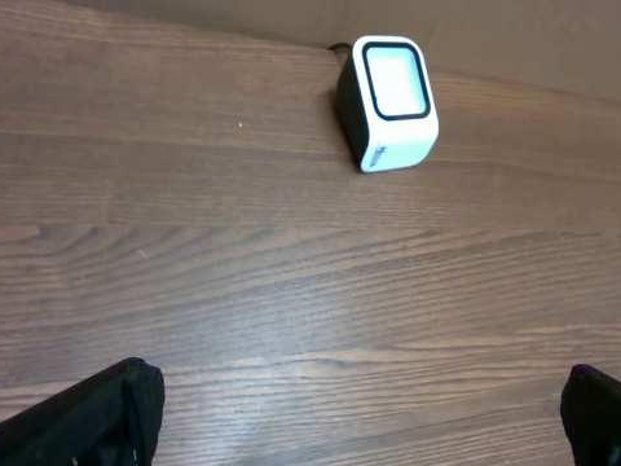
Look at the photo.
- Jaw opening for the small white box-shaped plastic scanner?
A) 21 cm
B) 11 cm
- B)
